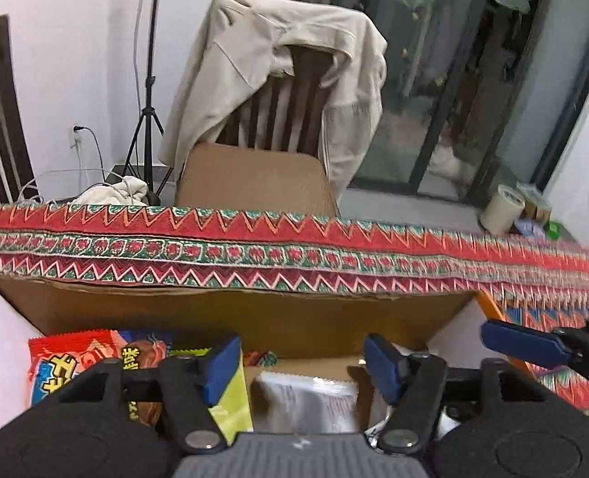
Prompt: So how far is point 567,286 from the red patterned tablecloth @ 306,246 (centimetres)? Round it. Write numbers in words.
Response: Thirty-seven centimetres.

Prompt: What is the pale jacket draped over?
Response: The back of a chair

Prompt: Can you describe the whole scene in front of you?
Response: An open cardboard box holding several colourful packets sits on a table with a red and green patterned cloth, and your black gripper with blue pads reaches over it. Behind the table is a brown chair with a light jacket on it. Further back there is a black stand, a white wall and dark-framed glass doors.

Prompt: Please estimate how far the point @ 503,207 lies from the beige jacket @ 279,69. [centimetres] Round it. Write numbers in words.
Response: One hundred fifty-nine centimetres.

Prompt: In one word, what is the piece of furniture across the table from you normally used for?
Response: Sitting

